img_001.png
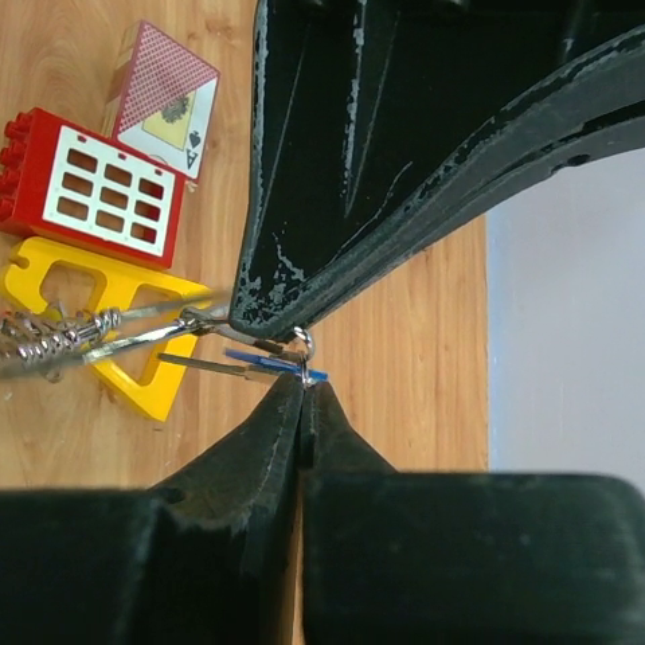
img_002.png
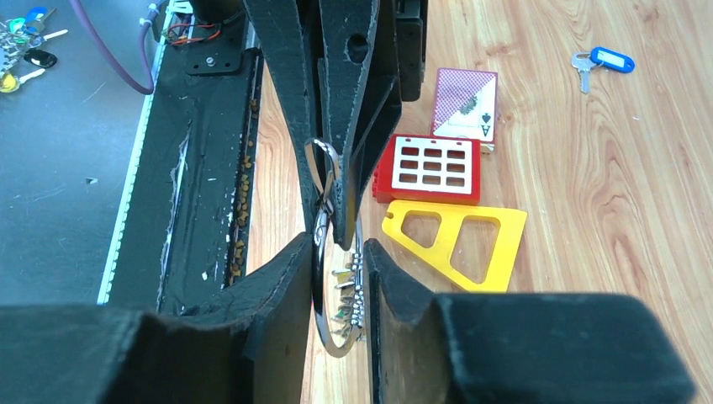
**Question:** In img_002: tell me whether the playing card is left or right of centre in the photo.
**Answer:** Right.

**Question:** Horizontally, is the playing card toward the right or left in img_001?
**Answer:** Left.

